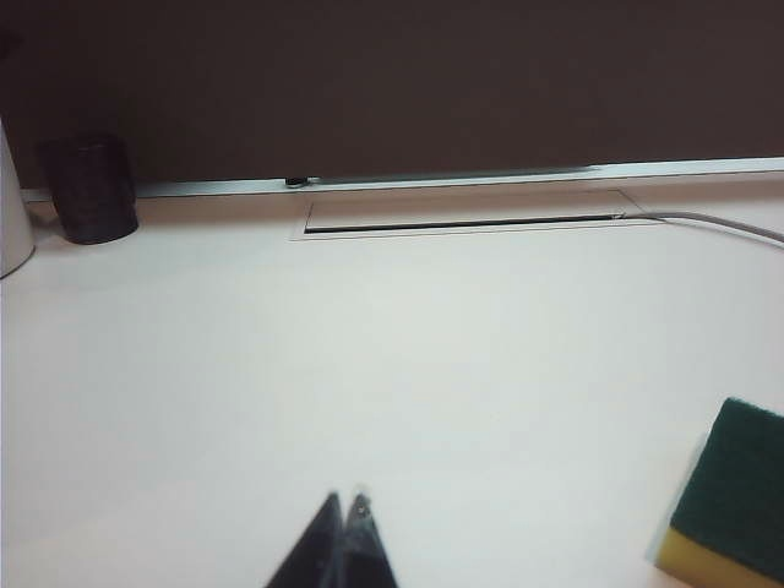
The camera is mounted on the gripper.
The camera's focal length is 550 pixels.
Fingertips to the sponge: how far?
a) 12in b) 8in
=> b
